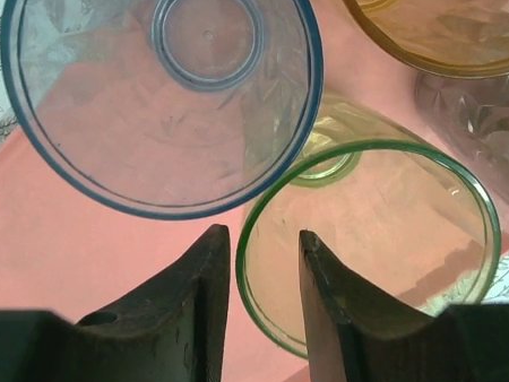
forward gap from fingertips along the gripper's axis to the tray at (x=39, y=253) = 0.068 m.
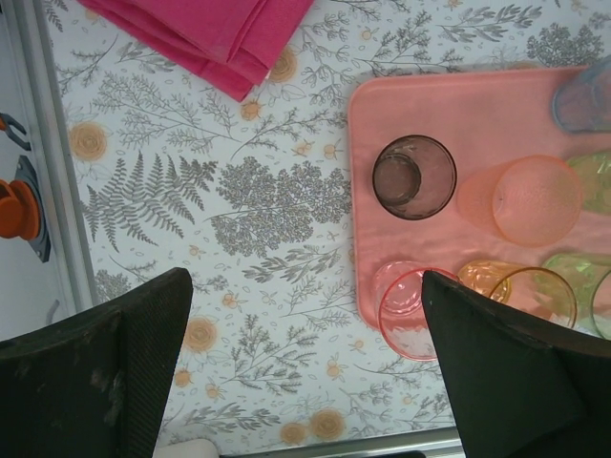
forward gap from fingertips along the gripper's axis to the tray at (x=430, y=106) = 0.272 m.
